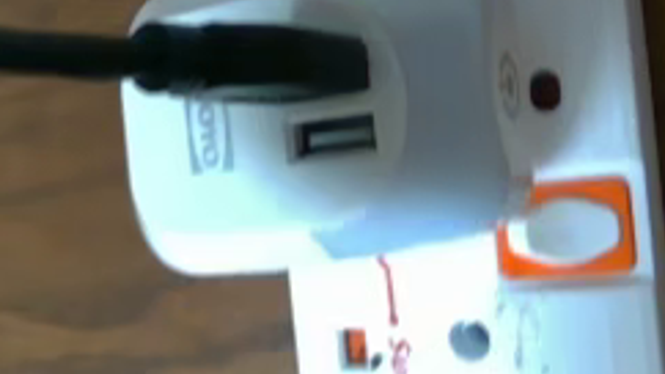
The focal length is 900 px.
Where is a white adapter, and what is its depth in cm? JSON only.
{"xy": [358, 174], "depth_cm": 13.0}
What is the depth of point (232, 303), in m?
0.213
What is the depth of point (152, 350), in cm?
22.8
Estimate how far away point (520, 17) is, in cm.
14.8
